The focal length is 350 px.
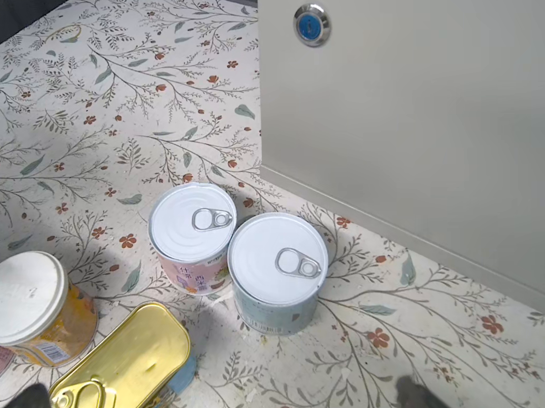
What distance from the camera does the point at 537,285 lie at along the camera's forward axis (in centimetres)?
29.9

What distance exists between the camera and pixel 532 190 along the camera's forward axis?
0.245 m

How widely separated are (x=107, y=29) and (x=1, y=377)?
512 mm

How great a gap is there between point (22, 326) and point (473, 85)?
314 millimetres

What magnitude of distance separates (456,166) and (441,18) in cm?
9.7

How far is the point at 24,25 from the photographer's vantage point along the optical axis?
0.622 meters

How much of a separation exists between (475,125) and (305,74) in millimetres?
114

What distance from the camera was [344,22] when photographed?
0.745 ft

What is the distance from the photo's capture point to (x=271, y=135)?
335mm

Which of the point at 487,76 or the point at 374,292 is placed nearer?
the point at 487,76

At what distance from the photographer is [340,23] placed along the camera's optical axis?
0.752ft

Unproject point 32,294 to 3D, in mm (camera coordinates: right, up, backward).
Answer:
(-171, -60, -231)

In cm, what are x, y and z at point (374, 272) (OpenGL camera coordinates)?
(8.7, -5.8, -33.1)

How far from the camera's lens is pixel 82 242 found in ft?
1.118

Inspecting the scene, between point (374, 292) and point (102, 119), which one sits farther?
point (102, 119)

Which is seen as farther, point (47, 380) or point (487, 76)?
point (47, 380)

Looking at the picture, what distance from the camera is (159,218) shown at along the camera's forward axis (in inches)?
11.36

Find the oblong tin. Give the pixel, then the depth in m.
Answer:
(122, 374), 0.231 m
